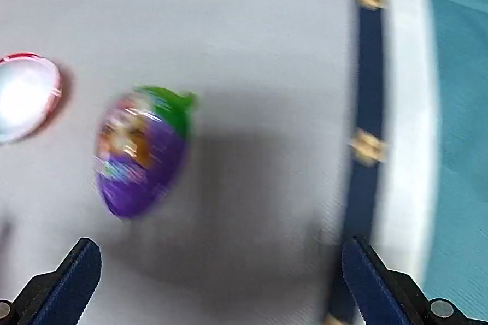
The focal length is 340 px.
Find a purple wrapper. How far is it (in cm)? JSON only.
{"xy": [142, 155], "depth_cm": 15.1}
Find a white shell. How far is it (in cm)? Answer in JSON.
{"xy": [19, 105], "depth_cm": 18.0}
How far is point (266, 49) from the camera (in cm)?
17.5
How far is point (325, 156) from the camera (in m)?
0.156
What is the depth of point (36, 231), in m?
0.178
